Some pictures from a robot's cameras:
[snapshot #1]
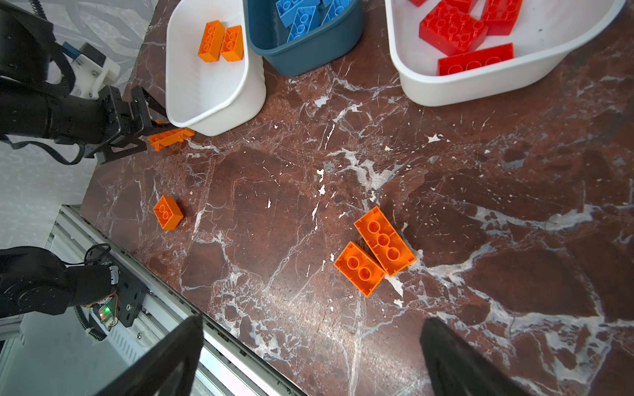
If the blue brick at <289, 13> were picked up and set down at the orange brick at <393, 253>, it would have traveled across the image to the right.
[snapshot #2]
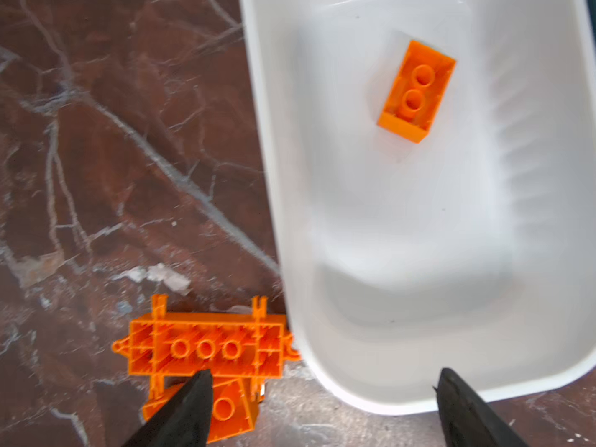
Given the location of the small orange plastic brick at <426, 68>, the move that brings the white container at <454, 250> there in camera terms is 27 mm to the left, 107 mm up and 21 mm back.
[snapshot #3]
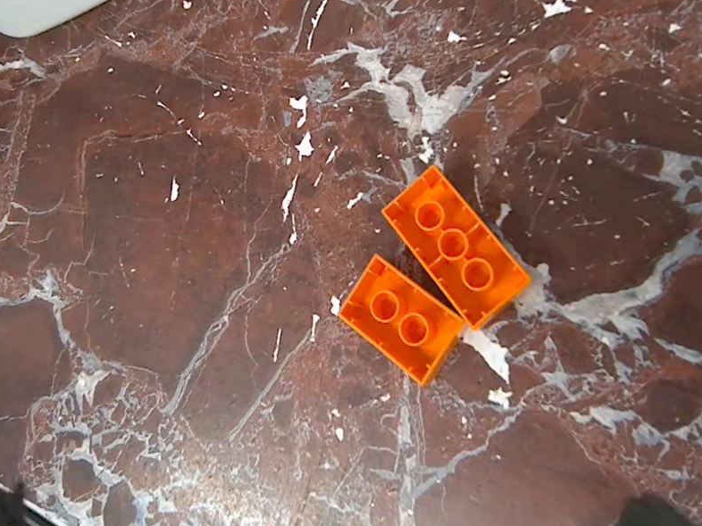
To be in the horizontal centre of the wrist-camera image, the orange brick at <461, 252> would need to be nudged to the left.
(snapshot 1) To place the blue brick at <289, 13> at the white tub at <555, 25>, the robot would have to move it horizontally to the right in the image.
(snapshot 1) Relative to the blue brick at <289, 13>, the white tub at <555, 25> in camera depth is closer.
